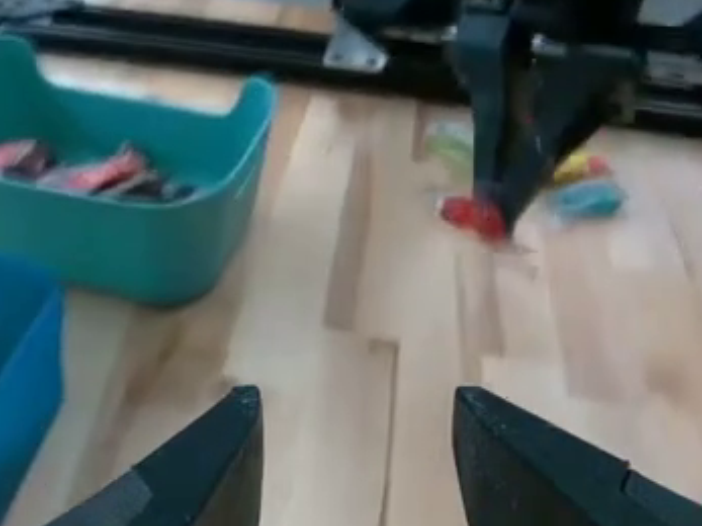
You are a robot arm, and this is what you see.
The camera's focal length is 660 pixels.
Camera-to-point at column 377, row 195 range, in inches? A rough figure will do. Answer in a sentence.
The distance between the lens and the point at column 377, row 195 is 18in.
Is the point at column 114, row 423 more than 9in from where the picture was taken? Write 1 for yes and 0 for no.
1
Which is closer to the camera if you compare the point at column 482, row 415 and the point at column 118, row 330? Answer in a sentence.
Depth-wise, of the point at column 482, row 415 and the point at column 118, row 330, the nearer is the point at column 482, row 415.
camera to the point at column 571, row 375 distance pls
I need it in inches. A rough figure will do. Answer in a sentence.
Relative to the camera, the point at column 571, row 375 sits at a depth of 14in.
